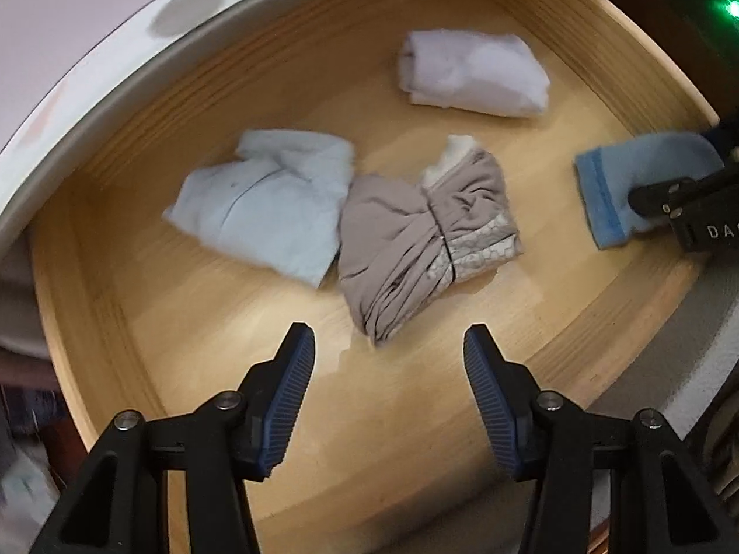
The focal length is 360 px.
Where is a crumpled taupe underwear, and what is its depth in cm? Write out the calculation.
Location: (423, 234)
Edges: (337, 273), (508, 200)
Size in the image = sqrt((508 - 337)^2 + (273 - 200)^2) = 186 px
Real size ≈ 8.3 cm
Distance from the camera = focal length * real size / size in the image = 360 * 8.3 / 186 = 16.1 cm
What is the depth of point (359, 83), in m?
0.219
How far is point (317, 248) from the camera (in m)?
0.170
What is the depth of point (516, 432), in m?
0.060
